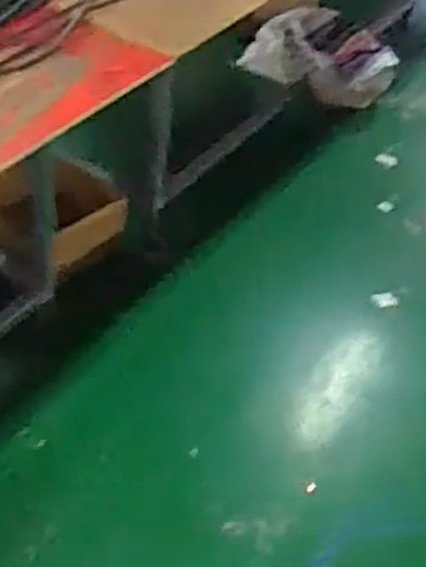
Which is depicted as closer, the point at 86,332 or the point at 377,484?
the point at 377,484

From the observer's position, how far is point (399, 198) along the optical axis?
2.609 m

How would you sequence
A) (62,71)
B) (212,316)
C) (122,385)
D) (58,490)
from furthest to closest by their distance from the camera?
(212,316) > (122,385) > (58,490) > (62,71)

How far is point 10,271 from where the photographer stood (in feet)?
7.485

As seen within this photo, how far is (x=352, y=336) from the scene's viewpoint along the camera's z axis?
2309 mm

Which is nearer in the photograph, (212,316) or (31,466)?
(31,466)

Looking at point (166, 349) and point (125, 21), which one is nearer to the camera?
point (125, 21)

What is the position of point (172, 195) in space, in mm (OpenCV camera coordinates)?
(-137, -289, 2735)

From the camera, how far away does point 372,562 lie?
1.695m

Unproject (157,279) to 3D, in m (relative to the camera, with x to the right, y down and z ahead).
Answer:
(-0.156, -0.010, 2.250)

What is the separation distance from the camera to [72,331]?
2118 millimetres

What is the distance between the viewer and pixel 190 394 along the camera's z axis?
2.035 m

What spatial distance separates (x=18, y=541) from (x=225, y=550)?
1.494 ft

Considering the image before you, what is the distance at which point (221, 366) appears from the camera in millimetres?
2115

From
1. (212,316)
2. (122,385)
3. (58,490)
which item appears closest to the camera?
(58,490)

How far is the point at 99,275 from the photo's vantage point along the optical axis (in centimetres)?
223.0

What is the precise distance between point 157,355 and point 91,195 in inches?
19.30

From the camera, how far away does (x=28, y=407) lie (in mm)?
1957

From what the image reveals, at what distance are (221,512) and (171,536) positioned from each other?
12.6cm

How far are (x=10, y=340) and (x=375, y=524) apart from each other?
3.287 ft

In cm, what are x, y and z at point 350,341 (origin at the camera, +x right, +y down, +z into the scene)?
(38.0, 16.5, 229.8)

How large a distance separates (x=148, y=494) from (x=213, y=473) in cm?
16.3

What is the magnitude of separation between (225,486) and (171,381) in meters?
0.315
